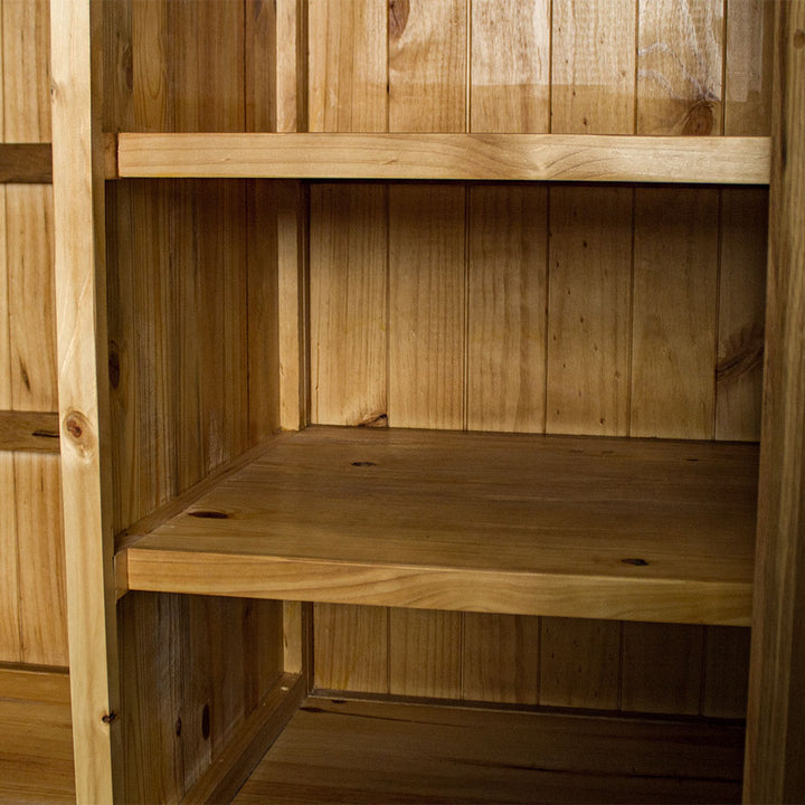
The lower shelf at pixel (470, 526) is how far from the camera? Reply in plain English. The depth of the lower shelf at pixel (470, 526) is 1.41m.
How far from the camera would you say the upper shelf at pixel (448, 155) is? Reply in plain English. The estimated depth of the upper shelf at pixel (448, 155) from the camera is 1.28m.
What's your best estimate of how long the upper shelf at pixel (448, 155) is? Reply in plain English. The length of the upper shelf at pixel (448, 155) is about 0.50m.
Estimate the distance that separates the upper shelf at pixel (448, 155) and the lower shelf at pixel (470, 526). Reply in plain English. The distance of the upper shelf at pixel (448, 155) from the lower shelf at pixel (470, 526) is about 0.32m.
